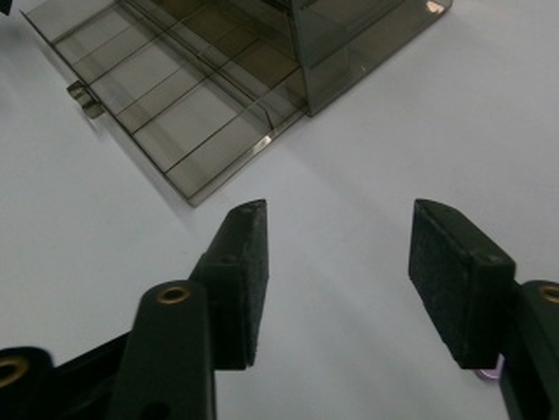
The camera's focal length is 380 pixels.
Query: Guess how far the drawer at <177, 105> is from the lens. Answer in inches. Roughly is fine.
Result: 10 inches
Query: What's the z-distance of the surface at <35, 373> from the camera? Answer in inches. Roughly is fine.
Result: 2 inches
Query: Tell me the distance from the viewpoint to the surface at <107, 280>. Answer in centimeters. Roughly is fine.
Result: 20 centimeters
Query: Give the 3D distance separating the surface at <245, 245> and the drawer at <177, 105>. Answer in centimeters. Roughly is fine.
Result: 20 centimeters
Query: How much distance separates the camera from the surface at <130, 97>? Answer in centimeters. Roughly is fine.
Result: 27 centimeters
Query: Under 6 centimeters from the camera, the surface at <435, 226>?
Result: no
